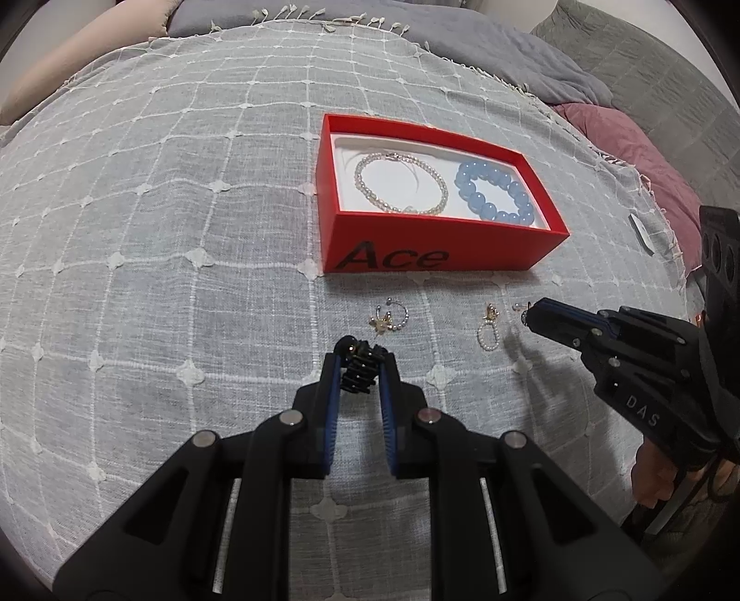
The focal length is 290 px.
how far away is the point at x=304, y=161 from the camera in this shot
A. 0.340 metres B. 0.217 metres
B

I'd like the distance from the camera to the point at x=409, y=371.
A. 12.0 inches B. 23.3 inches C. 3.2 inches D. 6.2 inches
D

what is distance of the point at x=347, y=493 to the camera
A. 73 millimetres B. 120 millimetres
B

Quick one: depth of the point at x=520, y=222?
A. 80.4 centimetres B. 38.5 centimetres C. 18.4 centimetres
C

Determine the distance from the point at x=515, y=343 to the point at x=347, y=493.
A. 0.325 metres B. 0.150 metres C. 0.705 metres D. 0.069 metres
B

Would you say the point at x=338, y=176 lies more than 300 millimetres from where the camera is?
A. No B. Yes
A

